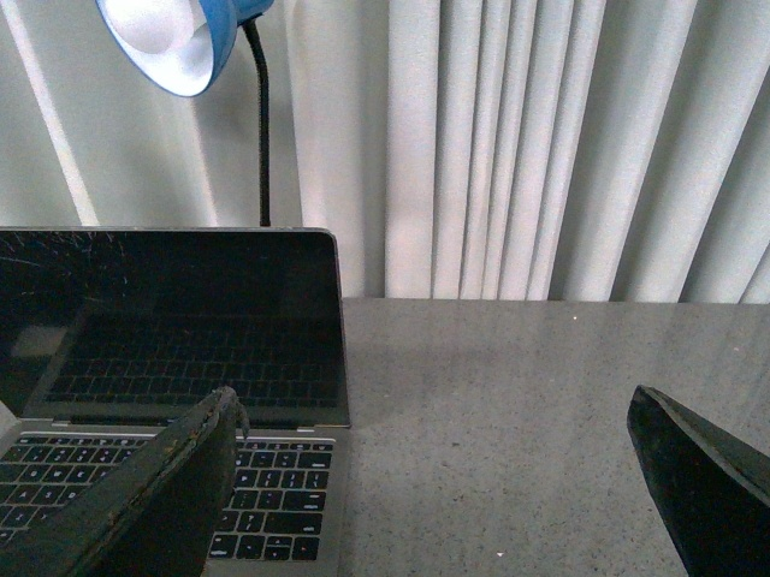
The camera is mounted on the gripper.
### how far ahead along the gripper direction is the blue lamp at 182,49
Roughly 32.1 centimeters.

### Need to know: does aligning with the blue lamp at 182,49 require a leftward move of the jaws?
Yes.

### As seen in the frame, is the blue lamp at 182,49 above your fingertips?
Yes.

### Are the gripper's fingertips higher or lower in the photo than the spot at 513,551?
Higher.

